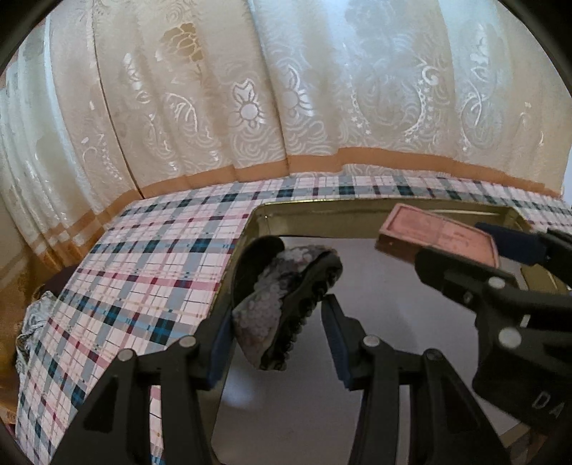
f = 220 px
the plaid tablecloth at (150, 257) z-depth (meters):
0.241
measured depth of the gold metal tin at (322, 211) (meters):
0.188
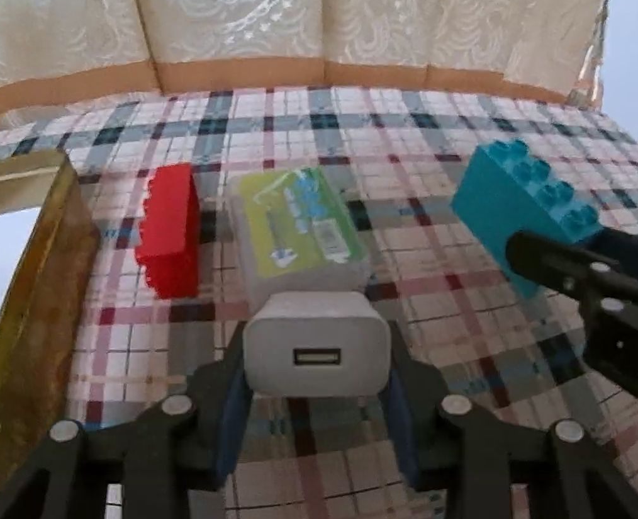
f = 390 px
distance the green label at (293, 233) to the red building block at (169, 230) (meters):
0.053
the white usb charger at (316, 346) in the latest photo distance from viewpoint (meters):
0.096
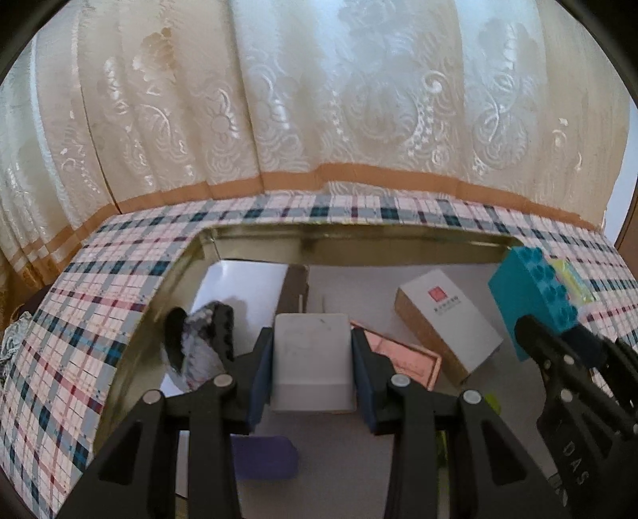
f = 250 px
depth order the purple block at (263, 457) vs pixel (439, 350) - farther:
pixel (439, 350)
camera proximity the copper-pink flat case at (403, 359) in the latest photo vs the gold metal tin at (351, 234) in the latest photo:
copper-pink flat case
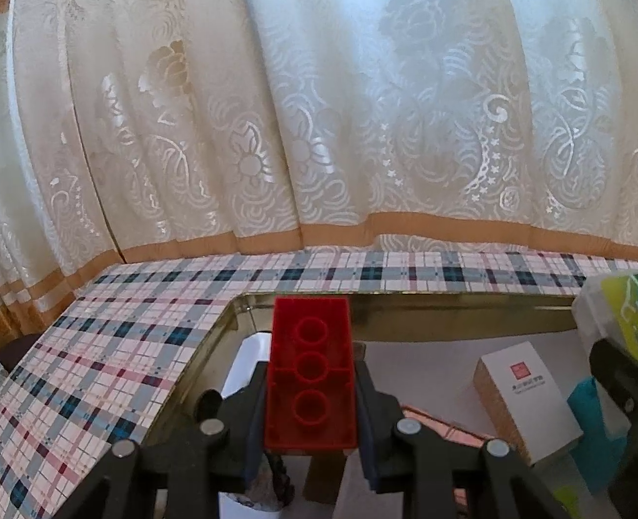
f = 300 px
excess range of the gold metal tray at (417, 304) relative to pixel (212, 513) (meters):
0.148
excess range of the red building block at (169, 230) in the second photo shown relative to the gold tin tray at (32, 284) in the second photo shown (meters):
0.041
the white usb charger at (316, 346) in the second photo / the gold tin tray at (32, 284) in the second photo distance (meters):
0.107
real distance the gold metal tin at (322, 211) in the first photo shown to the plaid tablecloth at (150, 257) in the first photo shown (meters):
0.212
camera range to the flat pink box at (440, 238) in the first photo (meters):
0.092
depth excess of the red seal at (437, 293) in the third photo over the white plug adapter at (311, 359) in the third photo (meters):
0.048
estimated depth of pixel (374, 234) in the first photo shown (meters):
0.193
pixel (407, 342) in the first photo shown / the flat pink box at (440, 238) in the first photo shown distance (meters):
0.074
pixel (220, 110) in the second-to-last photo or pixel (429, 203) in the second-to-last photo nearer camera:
pixel (220, 110) in the second-to-last photo
